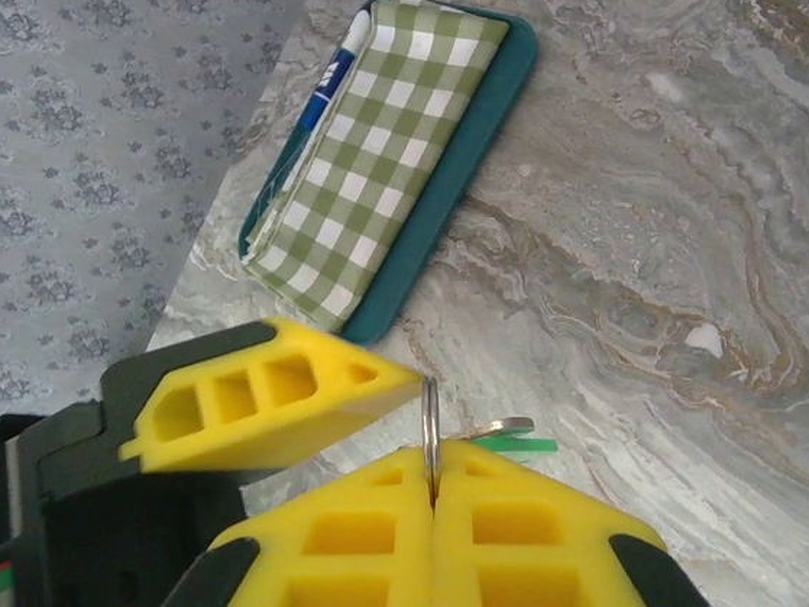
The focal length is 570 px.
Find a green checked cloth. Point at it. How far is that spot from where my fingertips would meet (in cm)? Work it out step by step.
Where the fingertips would meet: at (432, 474), depth ≈ 9.3 cm
Green checked cloth: at (323, 238), depth ≈ 52.5 cm
Ahead = object depth - fingertip depth = 52.5 - 9.3 = 43.2 cm
Right of the fingertips ≈ -9.6 cm
Down from the fingertips ≈ -5.6 cm
Total distance = √(ahead² + right² + down²) = √(43.2² + (-9.6)² + (-5.6)²) = 44.6 cm
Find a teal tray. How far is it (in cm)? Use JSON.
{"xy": [502, 84], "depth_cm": 46.4}
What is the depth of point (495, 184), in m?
0.45
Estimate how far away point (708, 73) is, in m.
0.39
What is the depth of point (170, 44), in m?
0.61
